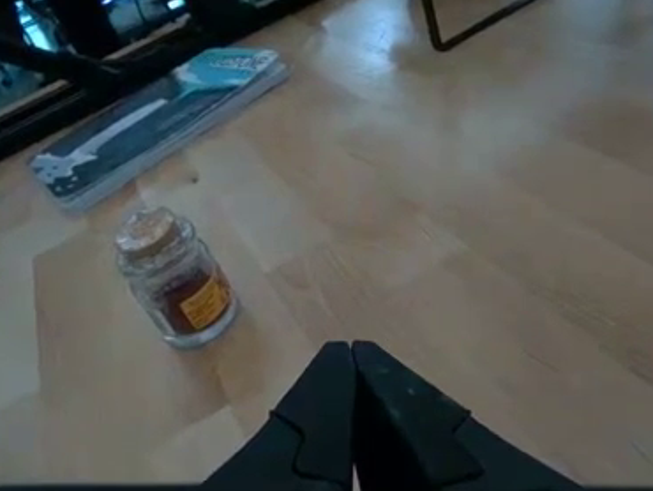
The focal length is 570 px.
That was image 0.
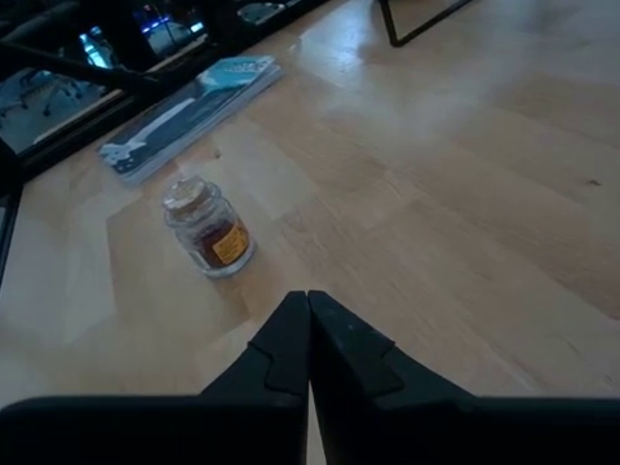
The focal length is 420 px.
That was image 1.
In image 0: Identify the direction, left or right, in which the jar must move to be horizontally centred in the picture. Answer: Right
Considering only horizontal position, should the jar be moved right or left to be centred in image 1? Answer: Right
